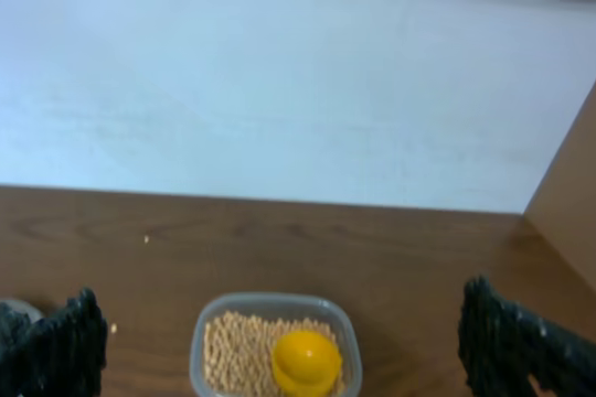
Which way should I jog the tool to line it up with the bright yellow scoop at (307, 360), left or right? right
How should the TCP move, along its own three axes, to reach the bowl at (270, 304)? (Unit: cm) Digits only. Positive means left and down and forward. +0.4, +19.8, +23.4
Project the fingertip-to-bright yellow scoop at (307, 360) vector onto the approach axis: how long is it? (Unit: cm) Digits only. 18.1
